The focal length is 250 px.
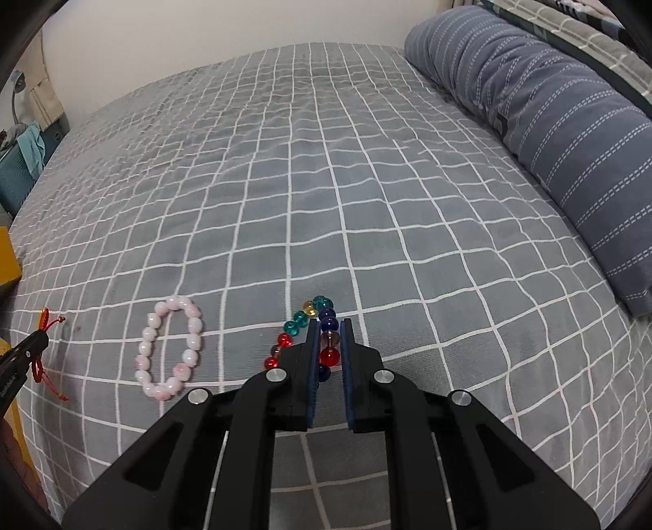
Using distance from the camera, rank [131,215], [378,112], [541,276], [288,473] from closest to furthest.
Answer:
[288,473]
[541,276]
[131,215]
[378,112]

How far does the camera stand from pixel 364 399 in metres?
0.066

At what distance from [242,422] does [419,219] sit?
8.64 inches

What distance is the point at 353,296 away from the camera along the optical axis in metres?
0.179

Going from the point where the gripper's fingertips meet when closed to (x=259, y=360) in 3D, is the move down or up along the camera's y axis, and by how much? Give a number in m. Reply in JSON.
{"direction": "down", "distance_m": 0.026}

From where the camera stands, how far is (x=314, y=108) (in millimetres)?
398

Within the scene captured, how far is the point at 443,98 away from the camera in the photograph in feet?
1.564

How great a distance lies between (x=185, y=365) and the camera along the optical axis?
13.7cm

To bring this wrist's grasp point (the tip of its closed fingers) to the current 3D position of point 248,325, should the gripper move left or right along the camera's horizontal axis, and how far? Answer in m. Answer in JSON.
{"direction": "left", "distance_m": 0.060}

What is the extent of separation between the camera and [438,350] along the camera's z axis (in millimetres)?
151

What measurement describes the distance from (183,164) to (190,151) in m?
0.039

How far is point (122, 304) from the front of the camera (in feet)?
0.558

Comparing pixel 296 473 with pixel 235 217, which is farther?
pixel 235 217

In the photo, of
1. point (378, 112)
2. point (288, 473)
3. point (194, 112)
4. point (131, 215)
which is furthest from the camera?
point (194, 112)

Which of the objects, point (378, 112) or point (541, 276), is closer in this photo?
point (541, 276)

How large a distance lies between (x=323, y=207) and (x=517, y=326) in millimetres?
203

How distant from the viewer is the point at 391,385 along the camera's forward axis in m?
0.067

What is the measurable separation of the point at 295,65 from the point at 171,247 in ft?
2.060

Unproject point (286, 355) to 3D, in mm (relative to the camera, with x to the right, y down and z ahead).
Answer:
(-17, 32, 86)

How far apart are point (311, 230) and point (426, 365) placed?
0.145 meters

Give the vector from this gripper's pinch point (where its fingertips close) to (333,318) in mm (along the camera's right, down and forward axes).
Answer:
(-1, -8, 2)

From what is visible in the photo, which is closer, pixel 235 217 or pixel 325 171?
pixel 235 217

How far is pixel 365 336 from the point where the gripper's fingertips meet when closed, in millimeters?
39

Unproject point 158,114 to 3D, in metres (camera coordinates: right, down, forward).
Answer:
(-0.474, -0.409, 0.464)

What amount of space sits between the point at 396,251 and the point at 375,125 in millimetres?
259

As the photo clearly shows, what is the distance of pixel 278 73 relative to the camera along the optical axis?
51.1 cm

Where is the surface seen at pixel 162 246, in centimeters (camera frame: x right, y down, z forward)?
(-17.3, -1.9, 21.2)
